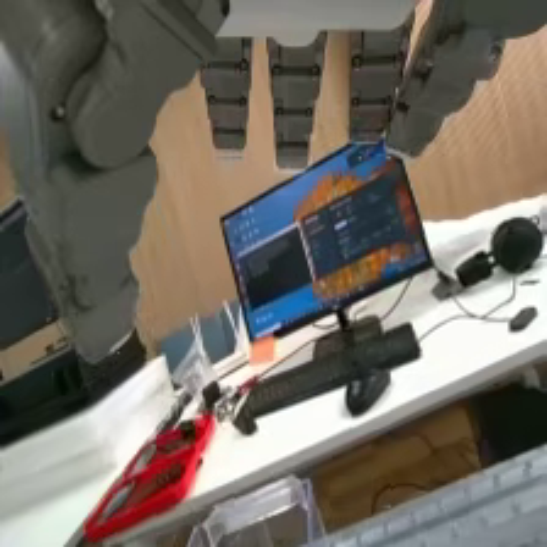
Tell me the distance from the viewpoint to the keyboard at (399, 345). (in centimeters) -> 74.5 cm.
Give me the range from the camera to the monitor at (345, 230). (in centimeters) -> 95.2 cm.
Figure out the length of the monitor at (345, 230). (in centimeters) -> 53.5 cm.
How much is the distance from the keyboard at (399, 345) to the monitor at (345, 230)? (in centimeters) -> 30.6 cm.
